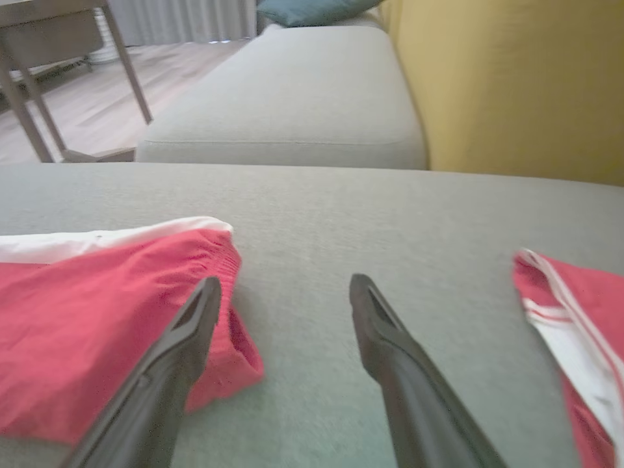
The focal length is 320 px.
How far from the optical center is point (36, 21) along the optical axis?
80.2 cm

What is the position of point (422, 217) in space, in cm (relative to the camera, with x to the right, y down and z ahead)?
(10.2, -1.5, 30.9)

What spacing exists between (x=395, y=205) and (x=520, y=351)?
6.58 inches

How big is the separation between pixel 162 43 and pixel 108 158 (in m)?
2.963

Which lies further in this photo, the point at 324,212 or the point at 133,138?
the point at 133,138

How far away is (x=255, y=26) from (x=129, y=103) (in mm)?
2001

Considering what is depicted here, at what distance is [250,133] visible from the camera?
580mm

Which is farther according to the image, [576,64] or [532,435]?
[576,64]

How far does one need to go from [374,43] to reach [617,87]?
2.774 ft

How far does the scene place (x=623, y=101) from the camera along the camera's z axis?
1.364ft

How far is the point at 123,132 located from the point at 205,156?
1269 millimetres

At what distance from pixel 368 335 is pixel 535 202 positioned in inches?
13.20

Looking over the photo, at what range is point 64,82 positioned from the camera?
2.425m

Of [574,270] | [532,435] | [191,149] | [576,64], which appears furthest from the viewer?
[191,149]

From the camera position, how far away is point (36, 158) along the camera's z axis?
1.345m

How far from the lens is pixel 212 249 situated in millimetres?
191

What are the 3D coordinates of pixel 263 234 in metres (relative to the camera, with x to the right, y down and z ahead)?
(-0.044, 0.001, 0.286)

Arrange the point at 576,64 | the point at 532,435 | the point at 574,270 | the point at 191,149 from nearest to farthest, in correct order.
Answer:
the point at 532,435, the point at 574,270, the point at 576,64, the point at 191,149

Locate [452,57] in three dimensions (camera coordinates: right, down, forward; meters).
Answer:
(0.216, -0.272, 0.532)

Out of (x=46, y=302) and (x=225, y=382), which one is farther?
(x=46, y=302)

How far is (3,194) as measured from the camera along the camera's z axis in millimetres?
370

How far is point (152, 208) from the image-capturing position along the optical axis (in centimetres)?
32.5

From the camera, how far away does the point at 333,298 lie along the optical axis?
0.752ft
